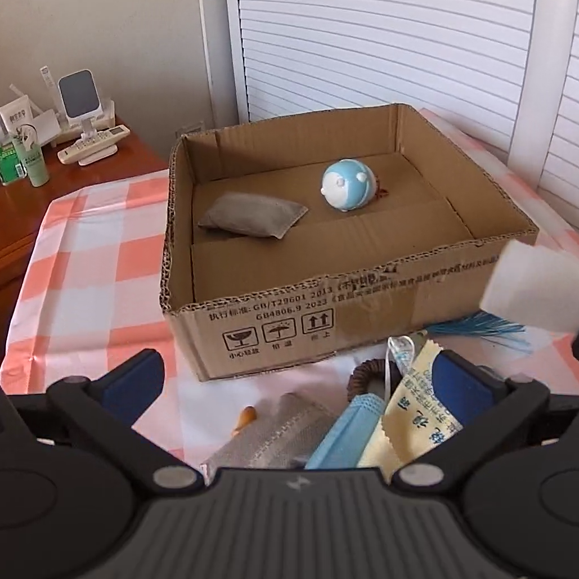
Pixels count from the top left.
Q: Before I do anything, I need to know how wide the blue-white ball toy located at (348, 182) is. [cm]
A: 4.9 centimetres
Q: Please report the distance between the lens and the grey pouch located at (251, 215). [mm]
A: 359 millimetres
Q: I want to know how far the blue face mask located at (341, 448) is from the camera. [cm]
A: 20.2 centimetres
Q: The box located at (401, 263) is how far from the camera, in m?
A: 0.240 metres
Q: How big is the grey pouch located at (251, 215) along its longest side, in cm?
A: 7.7 centimetres
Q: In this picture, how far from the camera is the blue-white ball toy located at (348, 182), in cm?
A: 35.9 centimetres
